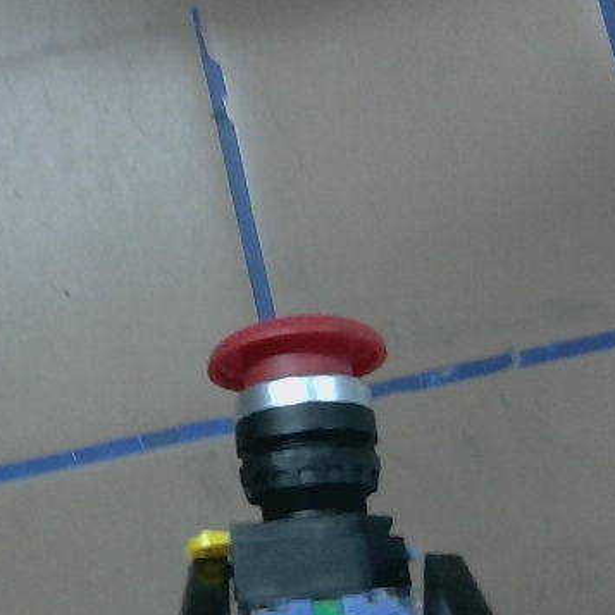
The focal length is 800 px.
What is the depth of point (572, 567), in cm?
44.1
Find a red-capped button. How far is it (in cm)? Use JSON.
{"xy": [295, 345], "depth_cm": 16.5}
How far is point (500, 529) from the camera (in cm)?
44.4
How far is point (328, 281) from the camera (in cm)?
45.9
